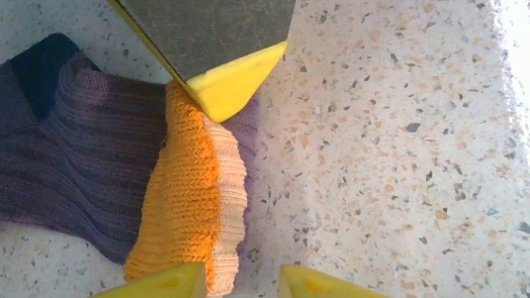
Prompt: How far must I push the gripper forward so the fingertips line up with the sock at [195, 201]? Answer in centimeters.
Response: 3.2

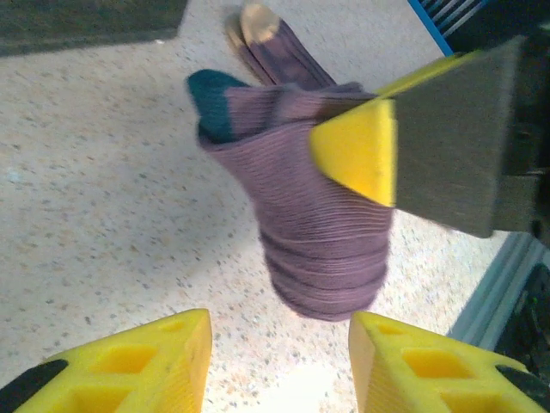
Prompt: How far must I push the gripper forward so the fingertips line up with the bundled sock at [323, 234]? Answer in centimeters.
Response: 4.2

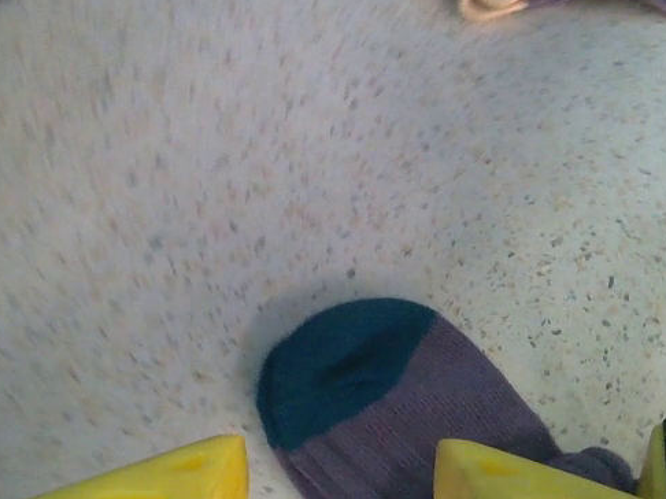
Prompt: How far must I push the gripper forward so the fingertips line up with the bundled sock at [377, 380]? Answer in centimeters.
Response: 8.3

